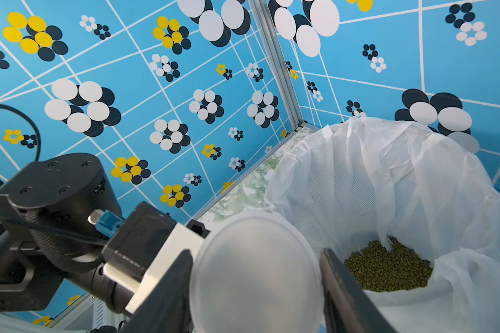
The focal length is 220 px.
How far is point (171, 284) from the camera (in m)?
0.077
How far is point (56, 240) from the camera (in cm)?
16.8
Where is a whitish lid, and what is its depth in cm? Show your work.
Position in the image: (254, 284)
Endpoints: (191, 275), (320, 275)
Apparent span = 320 - 191 = 129 px
Real span ~ 5.0 cm
Depth = focal length * real span / apparent span = 220 * 5.0 / 129 = 8.5 cm
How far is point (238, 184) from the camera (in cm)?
75.8
